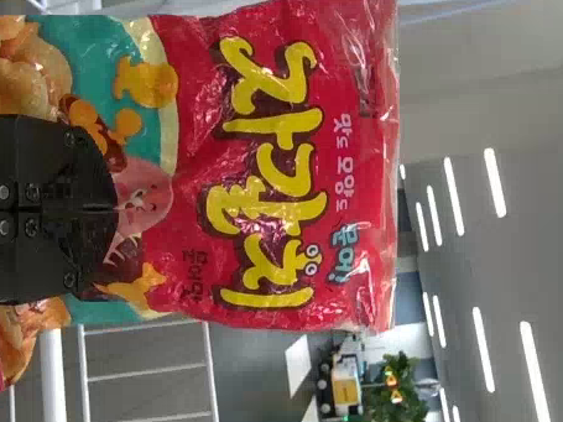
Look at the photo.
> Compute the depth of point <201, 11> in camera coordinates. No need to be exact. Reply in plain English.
I'd say 1 ft.
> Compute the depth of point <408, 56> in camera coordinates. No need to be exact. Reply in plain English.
I'd say 4 ft.
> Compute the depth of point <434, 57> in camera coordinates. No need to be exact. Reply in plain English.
I'd say 4 ft.
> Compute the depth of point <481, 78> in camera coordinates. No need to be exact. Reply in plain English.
I'd say 4 ft.
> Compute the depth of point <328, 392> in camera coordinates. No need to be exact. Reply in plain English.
I'd say 26 ft.
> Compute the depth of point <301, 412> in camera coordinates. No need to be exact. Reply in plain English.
I'd say 20 ft.
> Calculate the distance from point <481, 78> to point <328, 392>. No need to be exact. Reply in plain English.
Around 24 ft.
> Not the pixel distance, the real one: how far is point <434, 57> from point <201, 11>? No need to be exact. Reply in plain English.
Roughly 4 ft.
